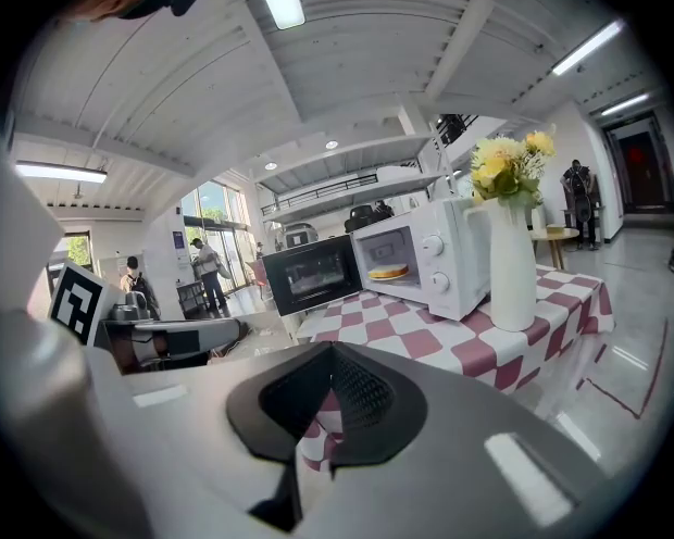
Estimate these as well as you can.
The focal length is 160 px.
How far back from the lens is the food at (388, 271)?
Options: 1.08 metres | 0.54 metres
0.54 metres
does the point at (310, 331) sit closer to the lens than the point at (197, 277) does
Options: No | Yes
Yes
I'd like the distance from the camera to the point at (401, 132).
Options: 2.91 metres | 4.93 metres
2.91 metres
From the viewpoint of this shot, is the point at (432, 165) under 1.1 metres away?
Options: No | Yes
No
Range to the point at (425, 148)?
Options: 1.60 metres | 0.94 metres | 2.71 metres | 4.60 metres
1.60 metres
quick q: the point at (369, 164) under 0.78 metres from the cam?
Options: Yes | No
No
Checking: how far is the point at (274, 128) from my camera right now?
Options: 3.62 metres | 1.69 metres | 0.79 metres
1.69 metres
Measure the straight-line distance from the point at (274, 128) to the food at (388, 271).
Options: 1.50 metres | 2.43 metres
2.43 metres
